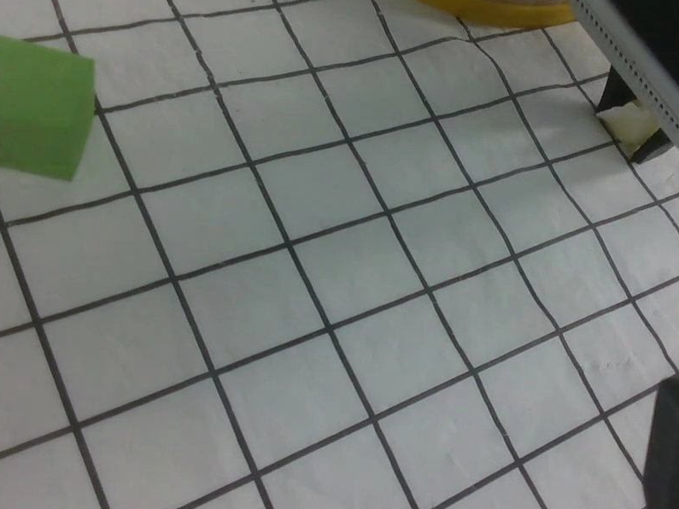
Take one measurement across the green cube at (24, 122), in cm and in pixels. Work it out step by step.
Actual span ≈ 4.7 cm
Edge pixels: (13, 168), (44, 47)
Apparent span = √((44 − 13)² + (168 − 47)²) = 125 px
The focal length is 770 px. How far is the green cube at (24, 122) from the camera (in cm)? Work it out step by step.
Distance = focal length × actual span ÷ apparent span = 770 × 4.7 ÷ 125 = 29.0 cm
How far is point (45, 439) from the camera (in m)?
0.253
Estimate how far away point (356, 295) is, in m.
0.321
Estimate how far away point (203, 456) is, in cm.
26.8
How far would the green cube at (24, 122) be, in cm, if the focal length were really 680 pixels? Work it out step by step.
Distance = focal length × actual span ÷ apparent span = 680 × 4.7 ÷ 125 = 25.6 cm
